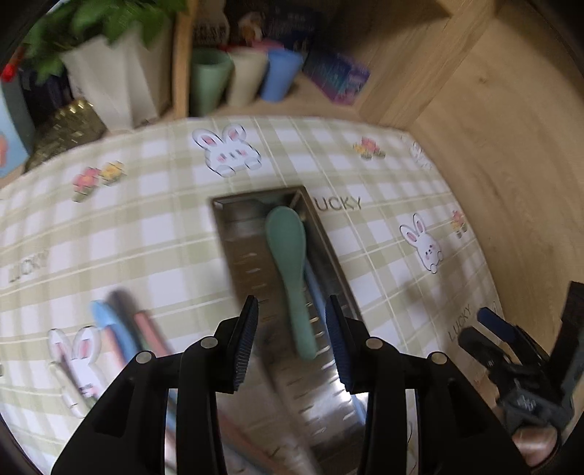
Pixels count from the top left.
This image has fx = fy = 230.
I want to know how far point (450, 165) is from the camera. In inches, please. 16
Going by depth from the camera, is point (408, 166) the nearer one relative to point (318, 237)? nope
How much distance lies between point (138, 107) and point (243, 159), point to point in inches? 8
What's the distance to point (243, 159) from the camera position in inches? 11
Could you estimate how far point (148, 143) is from the camera in inches? 9
What's the straight distance from point (318, 237) over to point (450, 165) in inches? 18
19 inches — is point (138, 107) closer than that to the camera? yep
